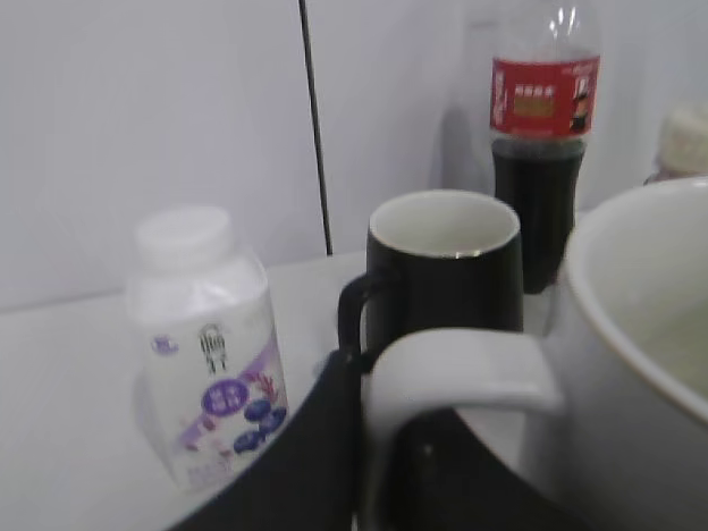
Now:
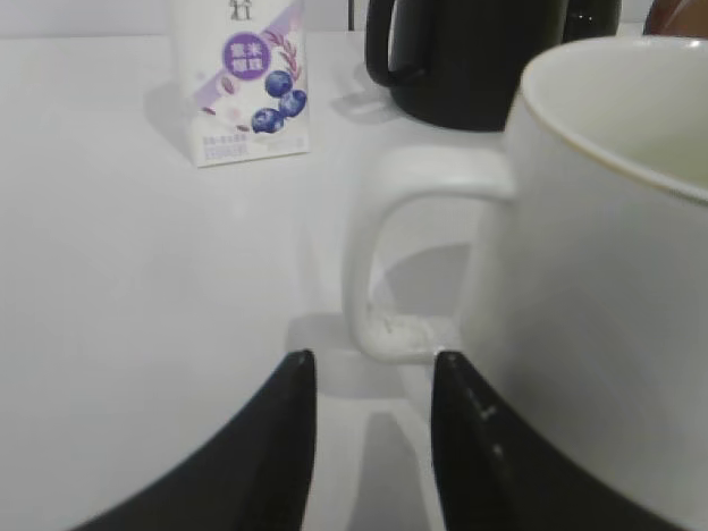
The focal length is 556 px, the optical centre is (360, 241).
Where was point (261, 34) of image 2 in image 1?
[238, 378]
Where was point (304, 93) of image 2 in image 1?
[283, 409]
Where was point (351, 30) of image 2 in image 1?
[330, 255]
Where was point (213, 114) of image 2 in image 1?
[196, 449]
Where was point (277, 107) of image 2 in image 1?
[258, 428]
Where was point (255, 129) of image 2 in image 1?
[238, 450]
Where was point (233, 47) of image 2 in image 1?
[211, 394]
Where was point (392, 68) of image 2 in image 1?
[364, 349]
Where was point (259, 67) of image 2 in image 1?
[237, 403]
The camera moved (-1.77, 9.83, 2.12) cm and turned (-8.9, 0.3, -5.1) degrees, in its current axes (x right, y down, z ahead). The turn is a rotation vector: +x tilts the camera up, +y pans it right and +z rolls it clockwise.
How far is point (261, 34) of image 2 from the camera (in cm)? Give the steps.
In image 1: (238, 378)
Lens distortion: small
Without the rotation = (238, 378) rotated by (8.9, -0.3, 5.1) degrees = (230, 278)
Disparity in y = 278 - 34 = 244 px
Pixels from centre = 278 - 241 = 37 px
Depth = (focal length × move down - pixels from centre × move ahead) / disparity = (556 × 9.83 - 37 × 2.12) / 244 = (5465.48 - 78.44) / 244 = 5387.04 / 244 = 22.1 cm
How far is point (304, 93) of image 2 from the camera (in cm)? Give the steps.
In image 1: (283, 409)
Lens distortion: small
Without the rotation = (283, 409) rotated by (8.9, -0.3, 5.1) degrees = (272, 311)
Disparity in y = 311 - 93 = 218 px
Pixels from centre = 311 - 241 = 70 px
Depth = (focal length × move down - pixels from centre × move ahead) / disparity = (556 × 9.83 - 70 × 2.12) / 218 = (5465.48 - 148.4) / 218 = 5317.08 / 218 = 24.4 cm
